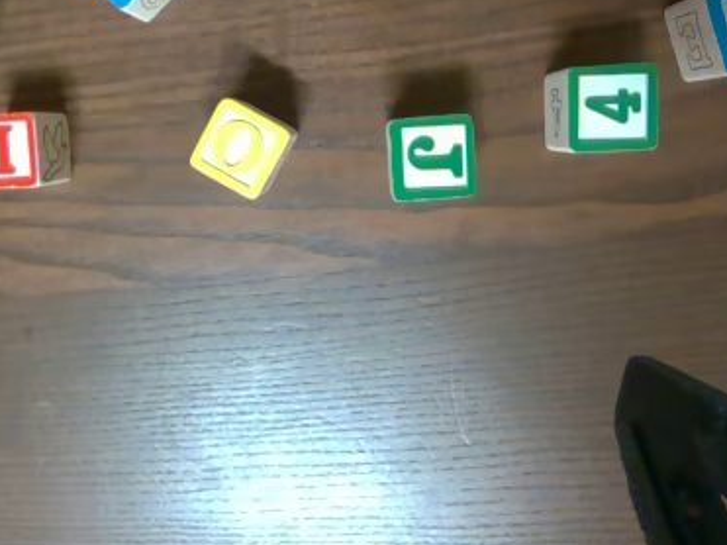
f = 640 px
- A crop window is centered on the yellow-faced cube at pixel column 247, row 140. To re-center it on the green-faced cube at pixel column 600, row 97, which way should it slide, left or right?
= right
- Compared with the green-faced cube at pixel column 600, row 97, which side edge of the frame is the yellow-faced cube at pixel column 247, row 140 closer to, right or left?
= left
